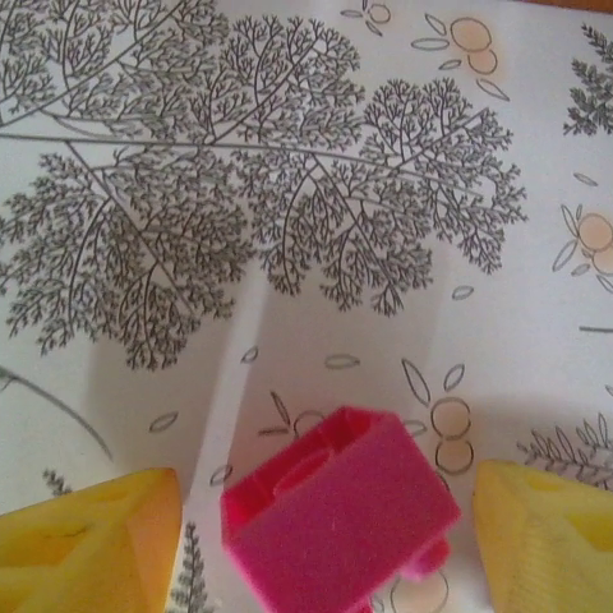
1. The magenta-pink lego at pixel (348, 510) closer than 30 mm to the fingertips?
yes
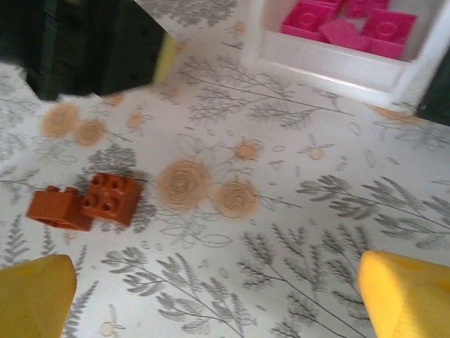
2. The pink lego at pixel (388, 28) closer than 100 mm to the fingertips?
no
